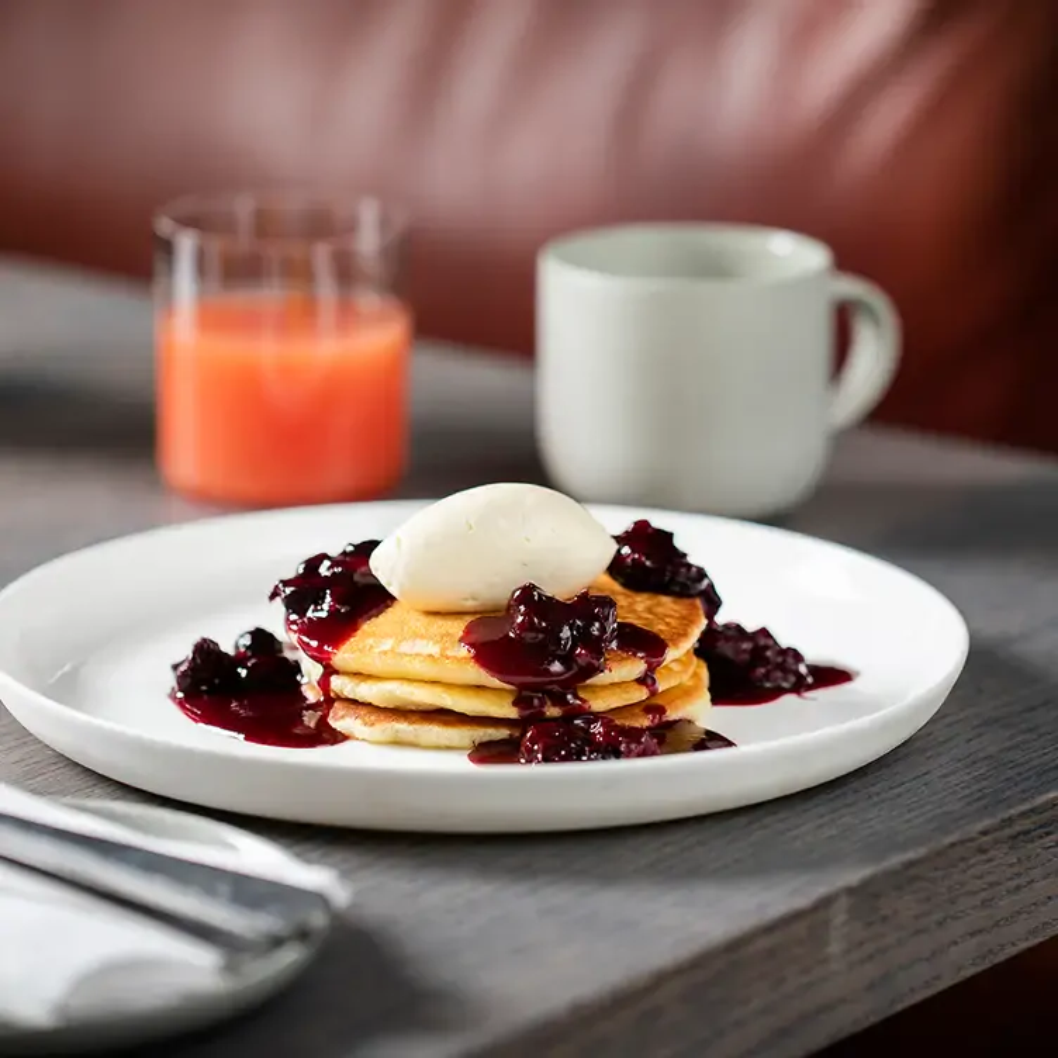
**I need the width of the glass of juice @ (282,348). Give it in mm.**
Somewhere near 85 millimetres.

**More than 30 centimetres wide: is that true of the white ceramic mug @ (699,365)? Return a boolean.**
false

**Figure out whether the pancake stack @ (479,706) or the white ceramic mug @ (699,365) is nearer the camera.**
I'd say the pancake stack.

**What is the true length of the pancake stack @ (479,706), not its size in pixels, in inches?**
3.7 inches.

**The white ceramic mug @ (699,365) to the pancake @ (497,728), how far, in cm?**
It comes to 26.3 centimetres.

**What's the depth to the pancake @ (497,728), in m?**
It's roughly 0.789 metres from the lens.

